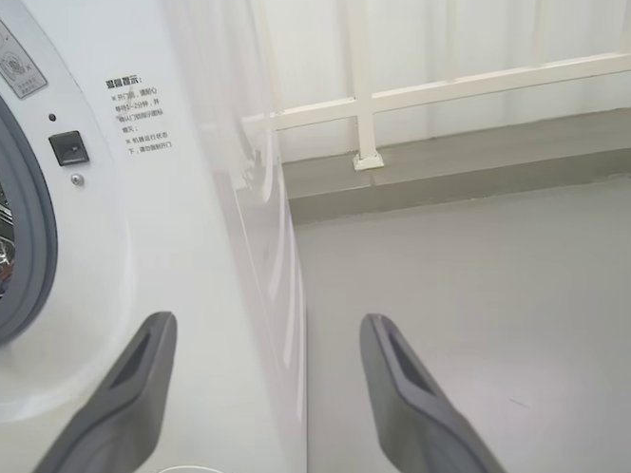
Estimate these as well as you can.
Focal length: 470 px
How far from the big white front-loading washing machine at 103,222 is the spot at pixel 536,201? (Unit: centimeters) -> 101.2 cm
How far is the spot at pixel 311,258 away from the spot at pixel 186,87? (Unit: centimeters) -> 78.4 cm
How far does the spot at pixel 311,258 lie from the point of view of this shot? (Unit: centimeters) -> 105.4 cm
Depth reading at the big white front-loading washing machine at 103,222? (Unit: centimeters) -> 34.1 cm
Distance of the spot at pixel 483,6 from the lens? (Unit: centimeters) -> 116.8 cm
Estimate the camera's range to the spot at pixel 624,9. (Unit: centimeters) -> 118.0 cm
What's the z-distance of the spot at pixel 186,87 from the camera? (Unit: centimeters) -> 28.5 cm
